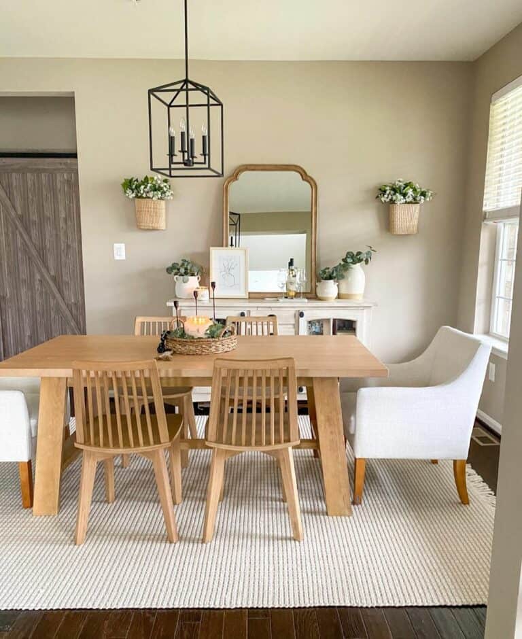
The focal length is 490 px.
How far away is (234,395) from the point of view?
2.02 meters

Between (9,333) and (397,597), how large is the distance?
167 inches

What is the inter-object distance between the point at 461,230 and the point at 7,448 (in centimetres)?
368

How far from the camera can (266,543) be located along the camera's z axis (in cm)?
218

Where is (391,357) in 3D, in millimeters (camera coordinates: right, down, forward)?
(1144, 338, 4332)

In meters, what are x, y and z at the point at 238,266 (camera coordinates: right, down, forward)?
(-0.19, -0.44, 4.14)

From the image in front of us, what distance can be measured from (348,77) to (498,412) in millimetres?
2869

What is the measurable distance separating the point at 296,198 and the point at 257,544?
2.83 metres

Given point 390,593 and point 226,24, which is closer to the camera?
point 390,593

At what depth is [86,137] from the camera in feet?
13.5

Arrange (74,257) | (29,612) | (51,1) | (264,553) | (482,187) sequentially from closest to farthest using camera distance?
(29,612) → (264,553) → (51,1) → (482,187) → (74,257)

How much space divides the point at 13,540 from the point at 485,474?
8.16 feet

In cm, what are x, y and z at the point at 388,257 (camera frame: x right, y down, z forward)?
(109, -53, 422)

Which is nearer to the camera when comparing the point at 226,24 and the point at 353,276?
the point at 226,24

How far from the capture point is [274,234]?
4.18 metres

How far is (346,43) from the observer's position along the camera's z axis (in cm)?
367

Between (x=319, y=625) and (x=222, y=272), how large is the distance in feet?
9.43

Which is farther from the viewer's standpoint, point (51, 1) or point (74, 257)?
point (74, 257)

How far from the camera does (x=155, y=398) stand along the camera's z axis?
2090 millimetres

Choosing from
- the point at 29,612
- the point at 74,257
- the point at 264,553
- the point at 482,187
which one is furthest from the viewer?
the point at 74,257

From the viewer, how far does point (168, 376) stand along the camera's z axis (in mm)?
2268

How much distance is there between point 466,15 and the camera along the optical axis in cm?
316

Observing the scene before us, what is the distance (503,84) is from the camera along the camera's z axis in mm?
3500
